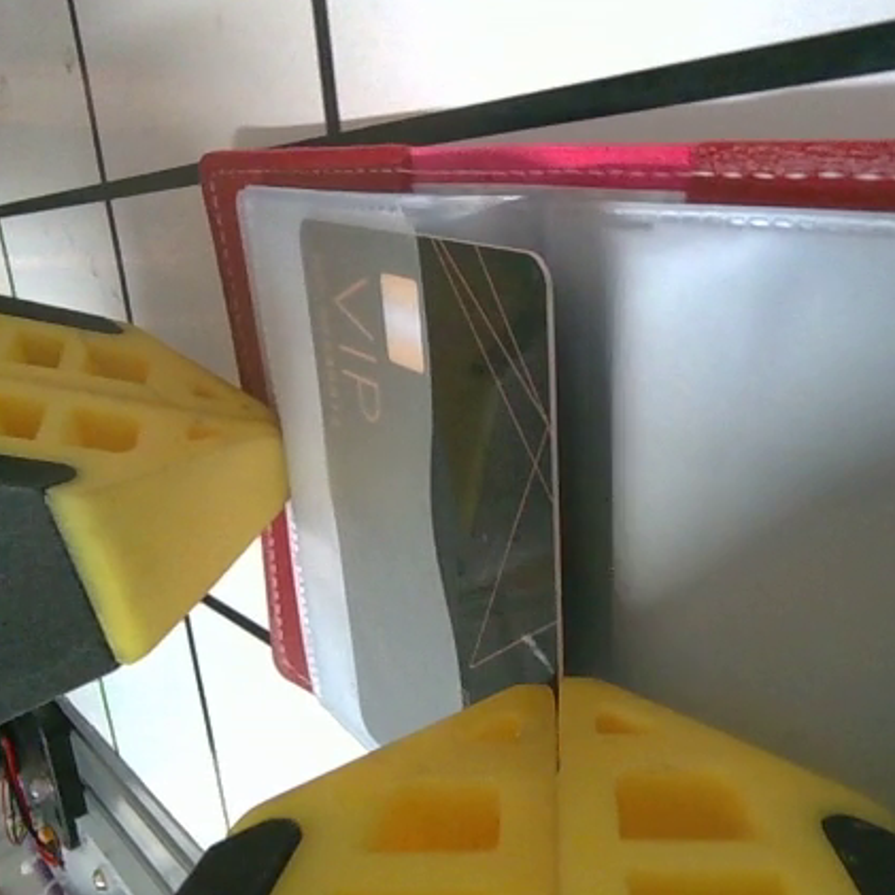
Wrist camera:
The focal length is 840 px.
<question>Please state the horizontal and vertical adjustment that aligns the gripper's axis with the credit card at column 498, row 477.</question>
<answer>7 millimetres left, then 22 millimetres up</answer>
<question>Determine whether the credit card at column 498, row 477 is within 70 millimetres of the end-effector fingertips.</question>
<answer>yes</answer>
